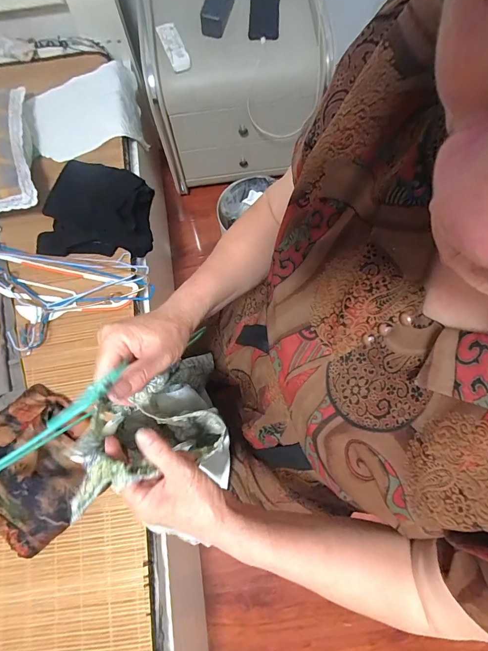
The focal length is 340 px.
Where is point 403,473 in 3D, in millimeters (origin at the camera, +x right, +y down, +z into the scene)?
(110, 103, 235)

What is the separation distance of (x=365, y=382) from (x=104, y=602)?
65.2cm

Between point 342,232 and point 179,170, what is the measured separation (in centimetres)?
103.8

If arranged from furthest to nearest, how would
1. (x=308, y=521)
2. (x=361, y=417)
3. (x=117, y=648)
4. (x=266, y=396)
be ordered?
(x=117, y=648), (x=266, y=396), (x=308, y=521), (x=361, y=417)

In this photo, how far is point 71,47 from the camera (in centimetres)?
96.7

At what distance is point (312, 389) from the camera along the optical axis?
11.88 inches

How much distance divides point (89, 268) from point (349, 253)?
0.663m

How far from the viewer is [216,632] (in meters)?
0.922

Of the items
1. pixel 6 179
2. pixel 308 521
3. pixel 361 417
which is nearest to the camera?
pixel 361 417

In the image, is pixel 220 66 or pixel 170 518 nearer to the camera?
pixel 170 518

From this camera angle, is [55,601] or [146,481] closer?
[146,481]

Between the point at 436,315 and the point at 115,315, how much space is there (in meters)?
0.650

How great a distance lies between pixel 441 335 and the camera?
216 mm

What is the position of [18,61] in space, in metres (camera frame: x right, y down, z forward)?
(-0.615, -0.721, 0.944)

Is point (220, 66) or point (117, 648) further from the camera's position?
point (220, 66)

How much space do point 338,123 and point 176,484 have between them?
321mm

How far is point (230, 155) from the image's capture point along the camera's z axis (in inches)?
43.95

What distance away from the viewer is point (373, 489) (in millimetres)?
260

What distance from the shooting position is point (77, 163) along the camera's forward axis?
819mm

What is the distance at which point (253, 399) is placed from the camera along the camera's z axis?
478 mm

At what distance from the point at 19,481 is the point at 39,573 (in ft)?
0.563

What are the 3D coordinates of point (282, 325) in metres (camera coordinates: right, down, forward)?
(0.037, 0.000, 0.325)

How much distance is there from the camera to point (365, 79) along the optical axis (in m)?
0.230
